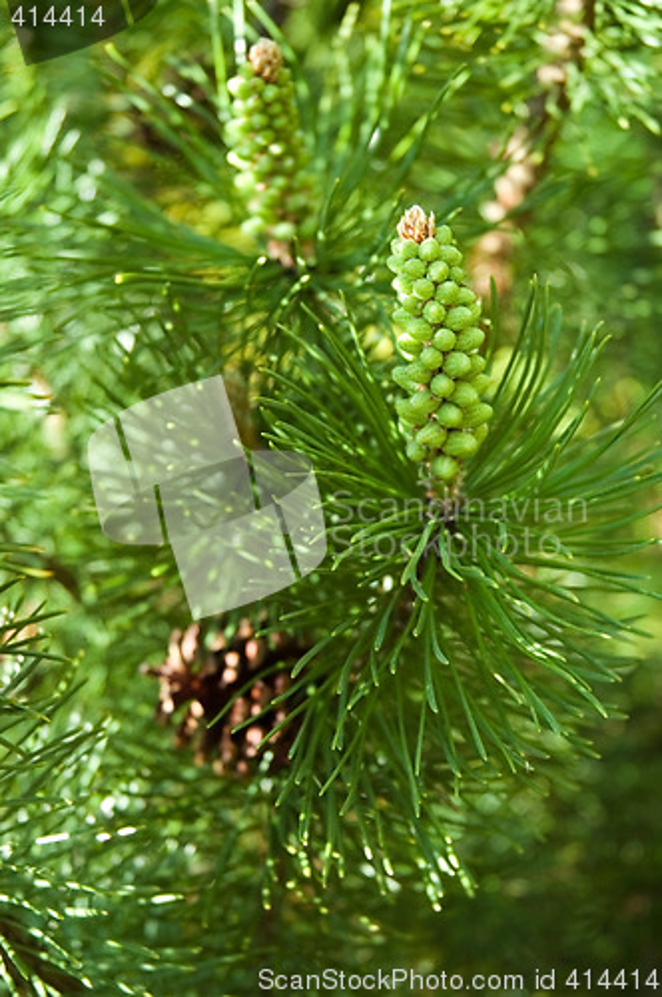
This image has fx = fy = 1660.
Is the green pine cone near (437, 347) nearer to the camera than the surface at (116, 513), or the other way round? Reply in plain English. The green pine cone near (437, 347), by the look of it.
How far is the surface at (258, 100) from where the picture was taken? Reply in plain English. Depth: 0.349 m.
Say which is more distant from the camera: the surface at (222, 607) or the surface at (78, 120). Reply in plain English. The more distant is the surface at (78, 120).
How far off is the green pine cone near (437, 347) from the surface at (78, 120)? Reply in plain English. Looks like 0.162 m.
